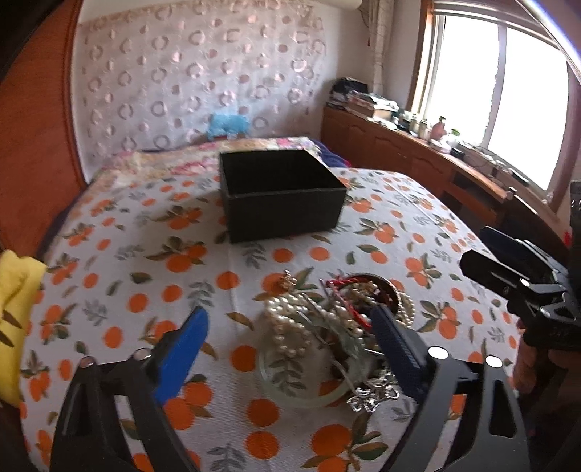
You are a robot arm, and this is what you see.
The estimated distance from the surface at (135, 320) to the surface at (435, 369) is 20.3 cm.
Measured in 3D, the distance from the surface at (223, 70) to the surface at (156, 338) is 211.4 cm.
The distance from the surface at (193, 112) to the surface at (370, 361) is 214.2 cm.
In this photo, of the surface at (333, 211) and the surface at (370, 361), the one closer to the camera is the surface at (370, 361).
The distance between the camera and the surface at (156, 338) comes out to 14.1 cm.
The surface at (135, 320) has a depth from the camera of 14.8 cm.
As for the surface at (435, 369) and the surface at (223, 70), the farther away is the surface at (223, 70).
